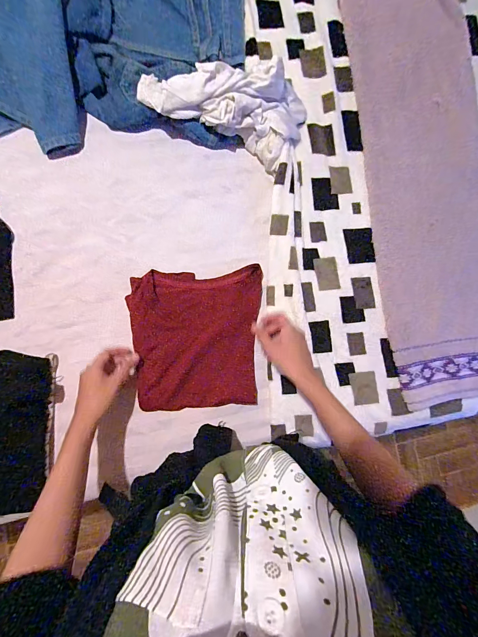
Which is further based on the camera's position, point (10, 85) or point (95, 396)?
point (10, 85)

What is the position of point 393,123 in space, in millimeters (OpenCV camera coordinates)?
(295, -371, 586)

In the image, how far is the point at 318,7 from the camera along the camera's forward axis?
1.908 ft

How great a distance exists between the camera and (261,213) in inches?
21.48

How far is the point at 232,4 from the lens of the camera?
55.3 centimetres

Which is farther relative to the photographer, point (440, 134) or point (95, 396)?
point (440, 134)

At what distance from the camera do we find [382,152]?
58.3 cm

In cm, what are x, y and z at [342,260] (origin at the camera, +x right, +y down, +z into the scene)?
(19.1, -10.7, 56.6)

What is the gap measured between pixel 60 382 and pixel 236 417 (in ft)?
0.971

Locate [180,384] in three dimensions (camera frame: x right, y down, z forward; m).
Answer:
(-0.099, 0.114, 0.526)

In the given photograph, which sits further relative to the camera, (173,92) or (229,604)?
(173,92)

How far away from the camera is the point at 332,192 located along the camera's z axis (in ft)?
1.876

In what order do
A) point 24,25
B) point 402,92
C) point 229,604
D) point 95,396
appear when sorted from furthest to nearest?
point 402,92, point 24,25, point 95,396, point 229,604

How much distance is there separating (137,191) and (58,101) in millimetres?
177

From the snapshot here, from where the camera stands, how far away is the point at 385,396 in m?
0.555

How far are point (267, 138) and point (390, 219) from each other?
0.273 meters

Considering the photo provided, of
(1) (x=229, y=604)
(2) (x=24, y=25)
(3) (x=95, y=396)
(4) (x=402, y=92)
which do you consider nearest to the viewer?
(1) (x=229, y=604)

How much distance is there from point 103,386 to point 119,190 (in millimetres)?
330

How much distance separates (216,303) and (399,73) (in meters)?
0.566

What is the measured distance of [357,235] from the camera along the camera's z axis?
567 millimetres

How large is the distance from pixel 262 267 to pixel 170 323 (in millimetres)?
188

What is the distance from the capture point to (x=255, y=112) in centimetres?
50.6

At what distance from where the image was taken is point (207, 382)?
53.4 centimetres
